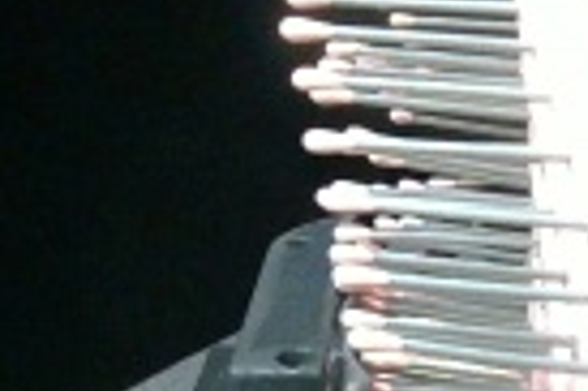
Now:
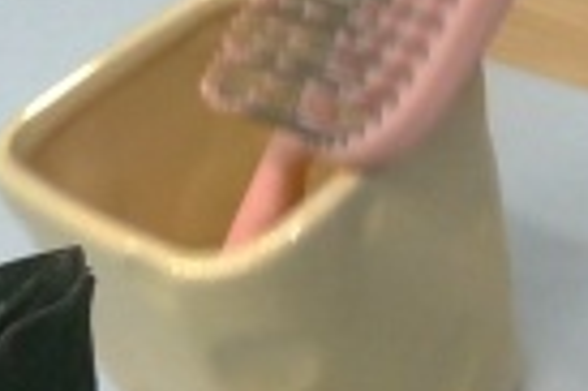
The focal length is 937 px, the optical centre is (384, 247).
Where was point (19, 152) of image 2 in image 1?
out of view
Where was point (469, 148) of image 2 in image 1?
out of view
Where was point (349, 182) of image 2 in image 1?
out of view
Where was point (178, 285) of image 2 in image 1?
out of view
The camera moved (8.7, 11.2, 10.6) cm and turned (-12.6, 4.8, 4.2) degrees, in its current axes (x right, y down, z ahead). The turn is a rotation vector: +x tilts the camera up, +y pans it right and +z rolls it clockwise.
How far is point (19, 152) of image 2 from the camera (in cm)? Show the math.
Same point in image 1: out of view, so can't triangulate
Estimated depth ≈ 18.9 cm
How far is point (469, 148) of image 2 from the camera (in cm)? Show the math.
Same point in image 1: out of view, so can't triangulate
Estimated depth ≈ 18.2 cm
